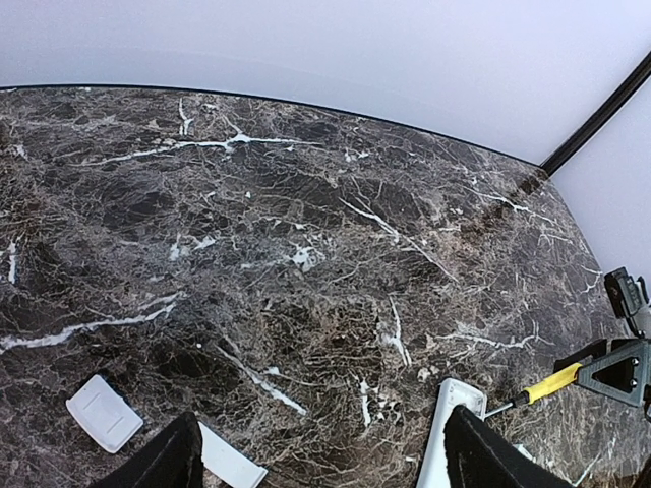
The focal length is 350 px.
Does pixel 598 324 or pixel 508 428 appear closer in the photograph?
pixel 508 428

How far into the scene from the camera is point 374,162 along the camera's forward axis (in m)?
0.451

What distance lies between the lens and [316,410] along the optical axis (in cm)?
25.3

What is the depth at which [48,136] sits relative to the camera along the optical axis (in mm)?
285

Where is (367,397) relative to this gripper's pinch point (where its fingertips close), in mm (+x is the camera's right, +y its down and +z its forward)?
(40, 74, 181)

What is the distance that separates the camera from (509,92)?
0.543m

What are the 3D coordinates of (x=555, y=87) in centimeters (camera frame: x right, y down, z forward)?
(48.8, -32.1, 54.7)

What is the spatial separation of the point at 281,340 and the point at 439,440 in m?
0.164

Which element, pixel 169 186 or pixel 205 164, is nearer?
pixel 169 186

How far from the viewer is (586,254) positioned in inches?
23.62

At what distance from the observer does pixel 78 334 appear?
0.213m

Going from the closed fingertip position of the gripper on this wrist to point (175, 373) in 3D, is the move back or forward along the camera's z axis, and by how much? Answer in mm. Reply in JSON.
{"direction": "forward", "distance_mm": 137}

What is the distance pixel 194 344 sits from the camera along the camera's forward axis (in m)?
0.246

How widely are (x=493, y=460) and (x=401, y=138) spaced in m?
0.506

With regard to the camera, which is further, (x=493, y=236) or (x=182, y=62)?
(x=493, y=236)

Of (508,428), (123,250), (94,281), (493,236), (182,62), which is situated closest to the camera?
(94,281)

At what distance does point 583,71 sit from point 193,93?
740mm

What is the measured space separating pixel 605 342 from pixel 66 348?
20.92 inches

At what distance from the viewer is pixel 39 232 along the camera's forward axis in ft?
0.774

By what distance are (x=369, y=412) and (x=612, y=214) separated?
0.795 metres

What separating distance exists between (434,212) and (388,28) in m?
0.261

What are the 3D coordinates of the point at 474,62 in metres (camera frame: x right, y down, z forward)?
(0.258, -0.299, 0.477)

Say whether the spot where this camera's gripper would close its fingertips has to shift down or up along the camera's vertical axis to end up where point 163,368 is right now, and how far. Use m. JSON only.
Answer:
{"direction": "down", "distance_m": 0.036}

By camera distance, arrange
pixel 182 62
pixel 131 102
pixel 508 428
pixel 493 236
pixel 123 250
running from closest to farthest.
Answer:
1. pixel 123 250
2. pixel 508 428
3. pixel 131 102
4. pixel 182 62
5. pixel 493 236

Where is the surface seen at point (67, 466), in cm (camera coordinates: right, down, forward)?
(-16.8, 14.9, 16.0)

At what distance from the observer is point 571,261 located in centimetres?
54.7

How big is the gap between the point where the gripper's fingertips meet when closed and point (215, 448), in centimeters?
16.4
